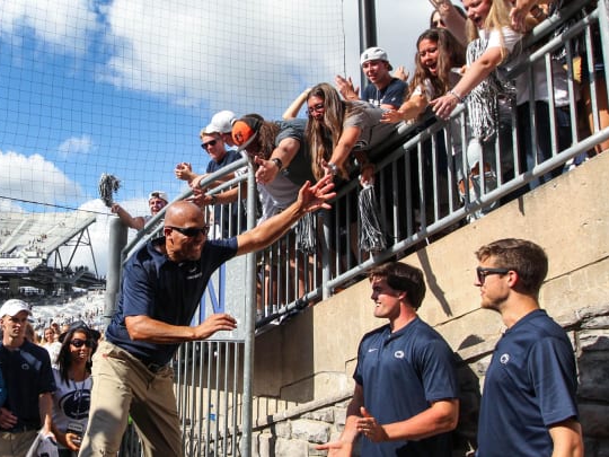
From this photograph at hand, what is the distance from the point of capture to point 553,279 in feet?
11.9

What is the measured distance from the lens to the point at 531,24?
420 cm

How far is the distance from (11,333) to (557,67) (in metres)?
4.66

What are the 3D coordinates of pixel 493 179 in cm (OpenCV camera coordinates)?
(116, -30, 427)

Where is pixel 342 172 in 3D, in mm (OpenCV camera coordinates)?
(286, -430, 5214)

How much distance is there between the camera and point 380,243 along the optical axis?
4928 mm

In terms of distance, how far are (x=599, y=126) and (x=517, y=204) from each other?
0.58 m

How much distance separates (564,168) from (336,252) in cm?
210

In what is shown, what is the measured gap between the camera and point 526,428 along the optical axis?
2.71m

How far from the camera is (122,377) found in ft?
14.1

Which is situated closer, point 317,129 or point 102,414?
point 102,414

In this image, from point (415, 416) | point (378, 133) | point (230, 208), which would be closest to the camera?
point (415, 416)

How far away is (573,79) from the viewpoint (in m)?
3.88

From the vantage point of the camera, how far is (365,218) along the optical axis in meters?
5.00

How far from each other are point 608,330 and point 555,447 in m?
0.75

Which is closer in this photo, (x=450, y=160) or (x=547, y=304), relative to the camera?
(x=547, y=304)

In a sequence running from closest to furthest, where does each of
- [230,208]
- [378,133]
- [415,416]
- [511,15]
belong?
[415,416]
[511,15]
[378,133]
[230,208]

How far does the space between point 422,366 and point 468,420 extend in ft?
1.44

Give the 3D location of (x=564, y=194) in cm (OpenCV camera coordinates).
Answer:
(134, -18, 361)

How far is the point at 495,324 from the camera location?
3.87m

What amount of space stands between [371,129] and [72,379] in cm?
352

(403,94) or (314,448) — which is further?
(403,94)

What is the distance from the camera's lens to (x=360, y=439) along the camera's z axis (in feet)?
13.2
